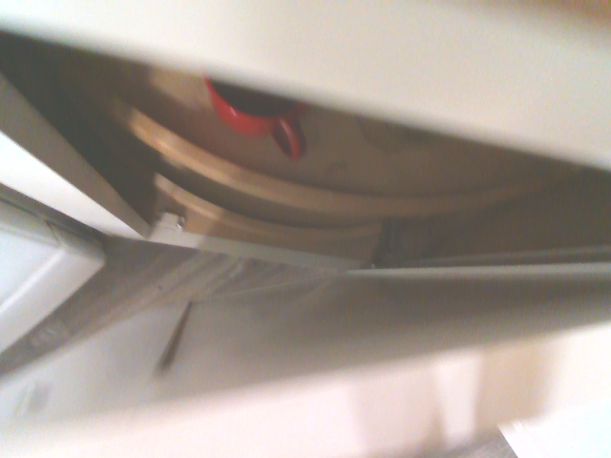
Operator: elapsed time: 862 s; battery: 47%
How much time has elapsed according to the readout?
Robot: 862 s
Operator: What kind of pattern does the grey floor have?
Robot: Wood-grain streaks
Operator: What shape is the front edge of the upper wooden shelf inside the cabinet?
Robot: It is a curved arc.
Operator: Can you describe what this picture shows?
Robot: A blurry, tilted view into an open cabinet with curved wooden shelves, one holding a red object with a handle.
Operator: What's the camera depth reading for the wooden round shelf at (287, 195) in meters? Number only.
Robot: 0.469
